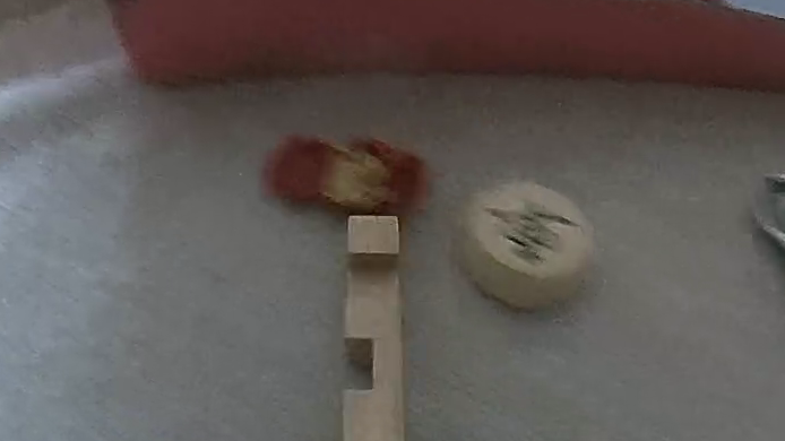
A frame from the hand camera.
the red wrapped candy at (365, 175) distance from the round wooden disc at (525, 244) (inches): 1.6
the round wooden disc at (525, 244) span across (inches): 1.2
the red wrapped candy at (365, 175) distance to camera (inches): 6.4
